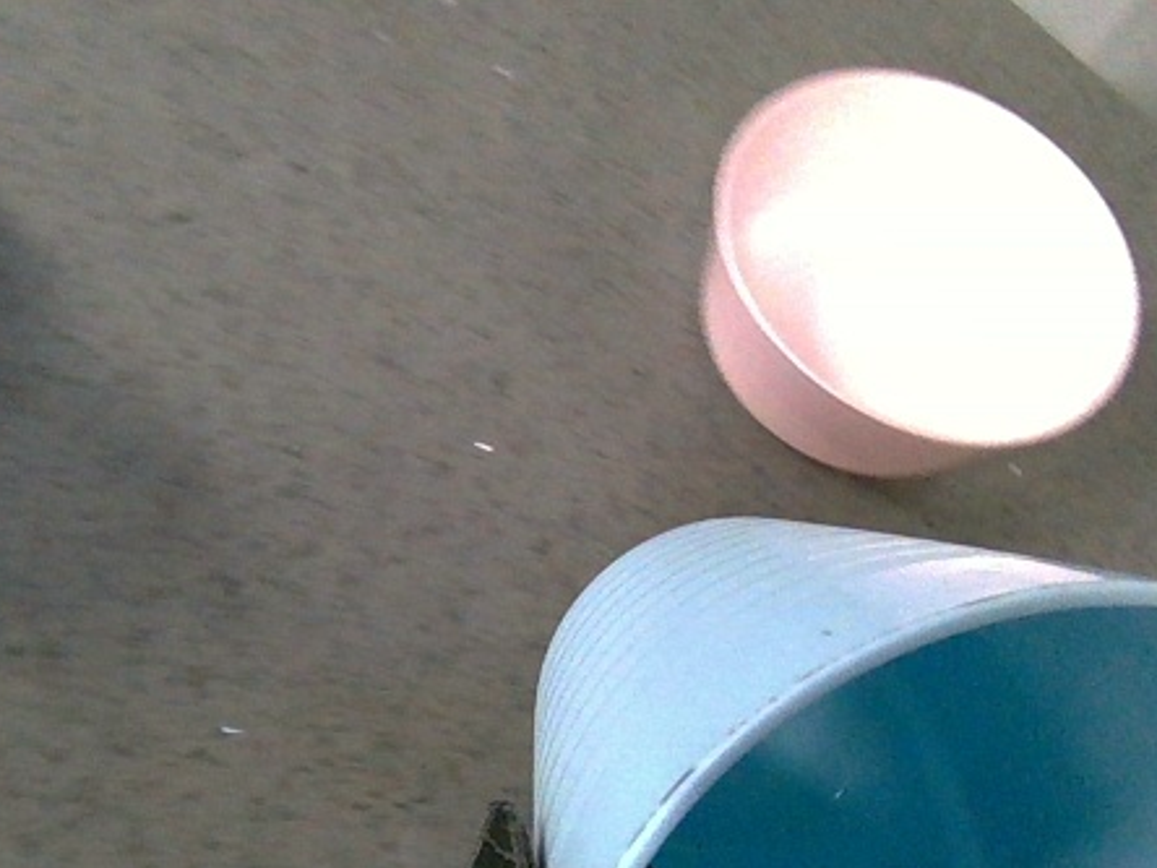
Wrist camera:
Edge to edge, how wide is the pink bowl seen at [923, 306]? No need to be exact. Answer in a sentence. The real-world width of the pink bowl seen at [923, 306] is close to 0.12 metres.
